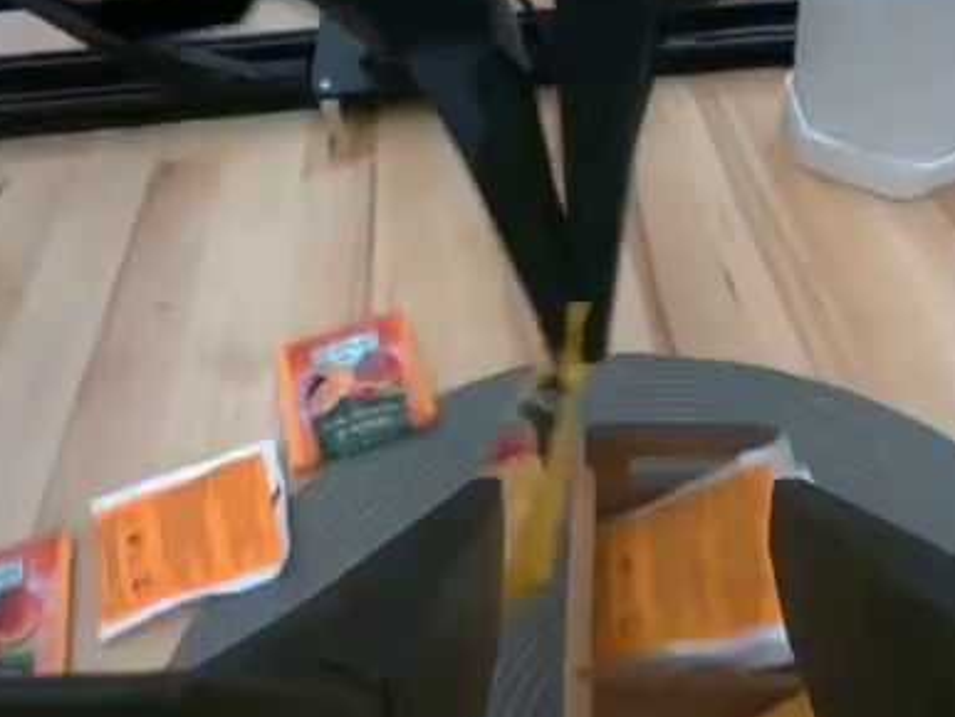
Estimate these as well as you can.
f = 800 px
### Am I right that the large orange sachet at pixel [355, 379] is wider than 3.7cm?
yes

